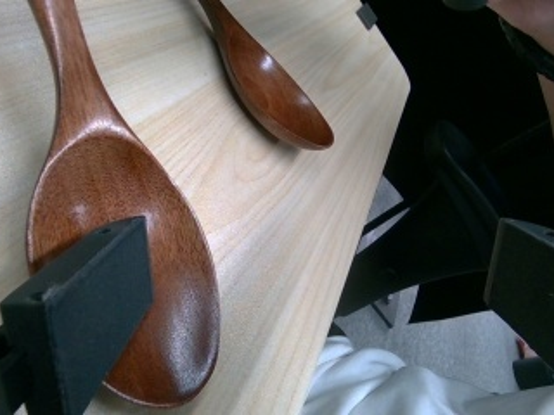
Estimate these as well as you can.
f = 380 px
**Compare the depth of point <21, 118> and point <203, 51>; which is closer to the camera?
a) point <21, 118>
b) point <203, 51>**
a)

**Work out how far point <549, 239> is from the camera's viewpoint.
a) 16 centimetres
b) 8 centimetres**
b)

**Which is farther from the spot the photo was taken from, point <364, 135> or point <265, 310>?
a) point <364, 135>
b) point <265, 310>**
a)

**Depth estimate for point <279, 363>, please.
a) 38 centimetres
b) 65 centimetres
c) 13 centimetres
d) 22 centimetres**
c)

**From this vantage point, how far off is point <173, 54>?
a) 32 centimetres
b) 7 centimetres
c) 15 centimetres
d) 67 centimetres**
c)

**Between point <21, 118> and point <549, 239>, how far is it?
a) 4 centimetres
b) 2 centimetres
c) 7 centimetres
d) 13 centimetres**
d)

